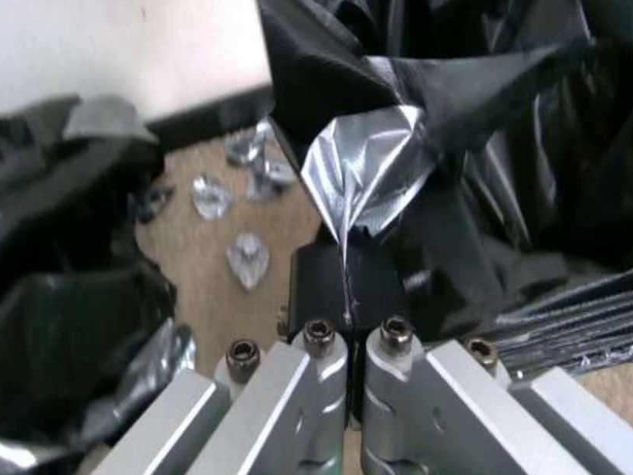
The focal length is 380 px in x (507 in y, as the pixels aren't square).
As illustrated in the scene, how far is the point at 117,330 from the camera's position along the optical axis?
1.106 ft

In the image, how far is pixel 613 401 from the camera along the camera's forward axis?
38.8 cm

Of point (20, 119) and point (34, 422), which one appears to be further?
point (20, 119)

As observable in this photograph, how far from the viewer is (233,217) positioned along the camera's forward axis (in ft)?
1.675

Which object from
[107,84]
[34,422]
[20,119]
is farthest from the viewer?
[107,84]

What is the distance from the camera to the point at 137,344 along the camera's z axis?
36.8cm

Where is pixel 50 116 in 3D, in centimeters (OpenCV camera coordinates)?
(-29.0, -9.9, 39.4)

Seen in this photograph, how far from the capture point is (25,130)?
0.379 m

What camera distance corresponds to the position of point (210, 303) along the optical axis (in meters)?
0.456

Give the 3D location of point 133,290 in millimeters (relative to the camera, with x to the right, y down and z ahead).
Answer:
(-170, 37, 345)

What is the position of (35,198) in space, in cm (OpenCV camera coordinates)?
(-24.2, -2.5, 31.2)

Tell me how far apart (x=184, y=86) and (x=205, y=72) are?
3.4cm

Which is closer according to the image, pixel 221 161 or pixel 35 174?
pixel 35 174

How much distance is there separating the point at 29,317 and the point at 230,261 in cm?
23.4

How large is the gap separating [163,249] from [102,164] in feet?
0.439

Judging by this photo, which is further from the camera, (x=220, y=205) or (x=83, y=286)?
(x=220, y=205)

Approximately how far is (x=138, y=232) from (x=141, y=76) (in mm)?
156

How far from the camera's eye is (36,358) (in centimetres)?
28.0

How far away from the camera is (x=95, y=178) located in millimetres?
365

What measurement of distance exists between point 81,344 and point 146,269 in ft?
0.263

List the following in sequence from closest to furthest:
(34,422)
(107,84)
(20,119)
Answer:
(34,422)
(20,119)
(107,84)

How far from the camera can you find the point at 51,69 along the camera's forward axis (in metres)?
0.439

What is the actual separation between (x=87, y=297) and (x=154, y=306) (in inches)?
3.37
